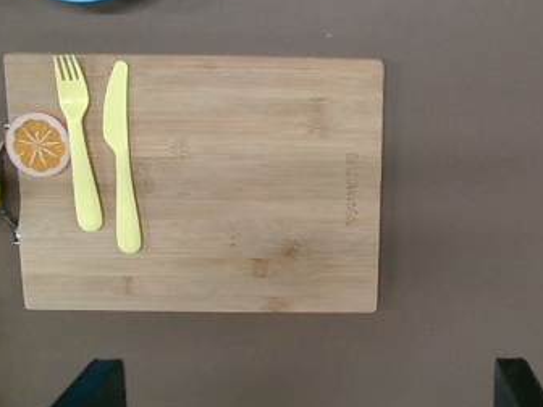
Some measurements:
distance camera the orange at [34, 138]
I'd say 54.9 cm.

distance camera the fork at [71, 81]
I'd say 54.0 cm.

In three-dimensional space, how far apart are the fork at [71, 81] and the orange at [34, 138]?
Around 6.2 cm, point to point.

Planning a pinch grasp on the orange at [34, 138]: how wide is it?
5.4 cm wide.

